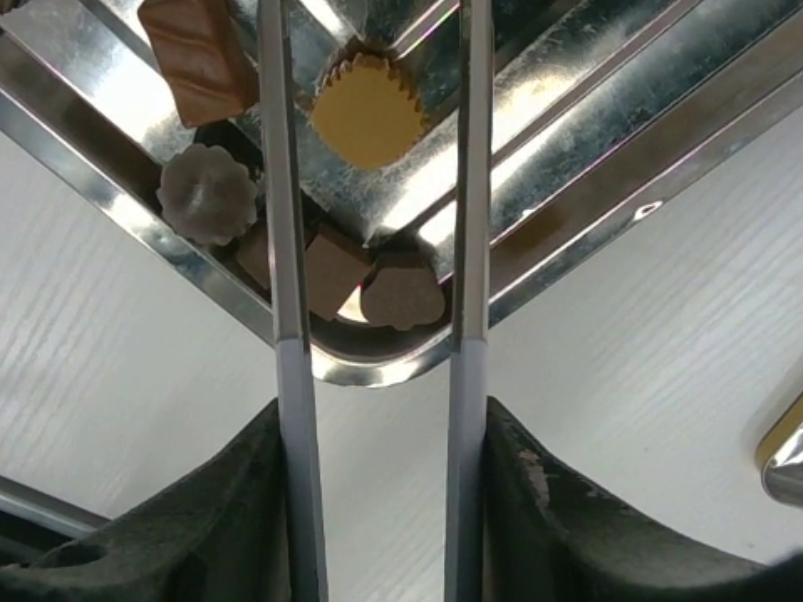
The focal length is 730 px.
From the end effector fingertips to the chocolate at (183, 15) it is 11.3 centimeters.
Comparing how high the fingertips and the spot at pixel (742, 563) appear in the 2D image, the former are higher.
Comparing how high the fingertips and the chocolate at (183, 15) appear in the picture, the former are lower.
